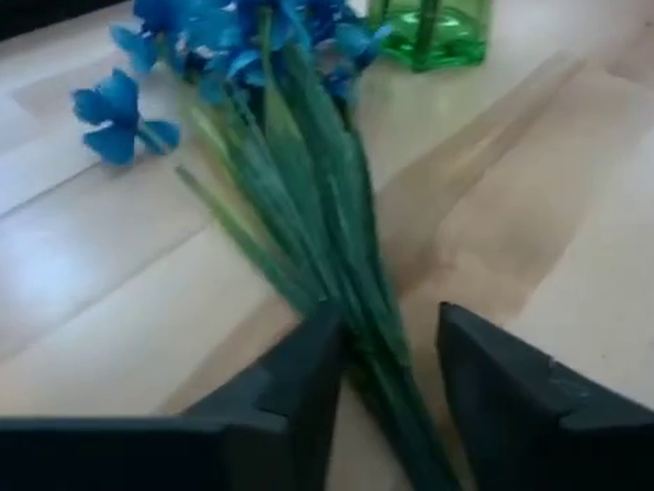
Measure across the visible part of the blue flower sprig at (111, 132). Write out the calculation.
Actual span ≈ 2.0 cm
Edge pixels: (93, 149), (138, 107)
Span in the image = √((138 − 93)² + (149 − 107)²) = 62 px
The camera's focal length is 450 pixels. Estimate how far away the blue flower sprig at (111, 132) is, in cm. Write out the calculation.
Depth = focal length × actual span ÷ span in the image = 450 × 2.0 ÷ 62 = 14.5 cm
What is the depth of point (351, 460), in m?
0.091
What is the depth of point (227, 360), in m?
0.106
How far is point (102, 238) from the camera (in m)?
0.131
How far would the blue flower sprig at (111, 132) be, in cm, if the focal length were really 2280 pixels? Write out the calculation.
Depth = focal length × actual span ÷ span in the image = 2280 × 2.0 ÷ 62 = 73.5 cm
